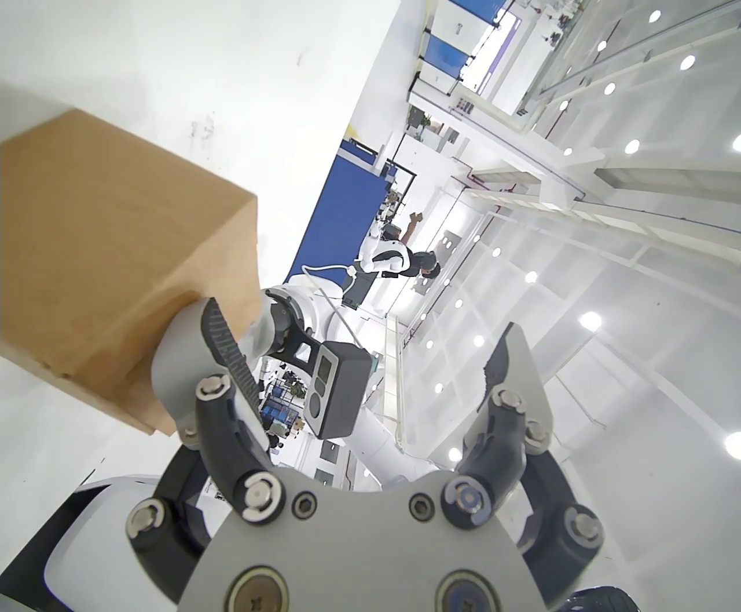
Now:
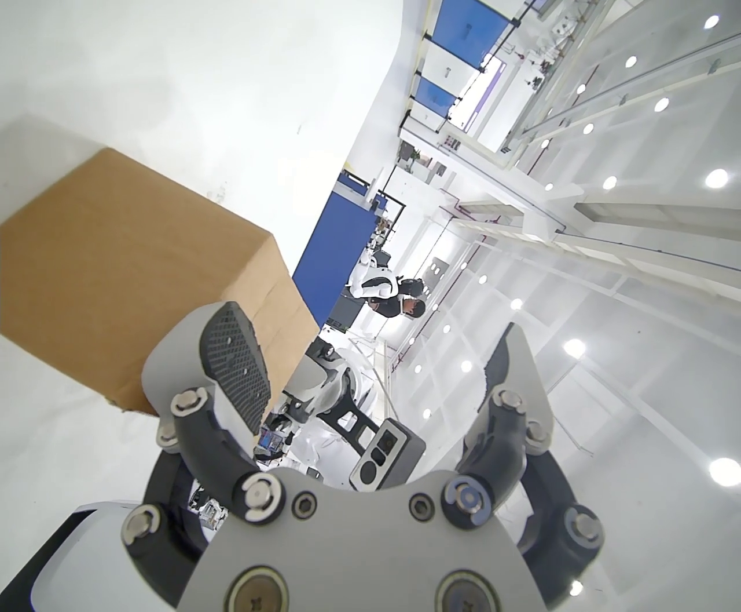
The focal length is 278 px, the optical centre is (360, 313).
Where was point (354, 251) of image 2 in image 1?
[363, 223]
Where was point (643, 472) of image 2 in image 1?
[656, 444]
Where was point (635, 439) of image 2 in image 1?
[649, 412]
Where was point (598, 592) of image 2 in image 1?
[608, 560]
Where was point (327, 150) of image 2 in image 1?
[331, 97]
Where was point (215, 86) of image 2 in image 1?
out of view
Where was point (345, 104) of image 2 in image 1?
[350, 42]
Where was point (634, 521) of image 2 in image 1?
[645, 493]
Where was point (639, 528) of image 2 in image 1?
[650, 500]
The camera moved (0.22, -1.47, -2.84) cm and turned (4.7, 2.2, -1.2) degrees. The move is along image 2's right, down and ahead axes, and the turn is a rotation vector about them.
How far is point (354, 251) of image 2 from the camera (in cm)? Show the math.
Match in image 1: (363, 223)
Lens distortion: small
With the camera's turn undone = (363, 223) rotated by (-4.7, -2.2, 1.2) degrees = (354, 248)
Parallax in y = 248 - 251 = -3 px, too small to triangulate
Depth by eye ≈ 114.5 cm
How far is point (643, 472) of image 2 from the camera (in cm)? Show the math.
Match in image 1: (656, 444)
Lens distortion: too large to triangulate
Depth by eye ≈ 541.1 cm
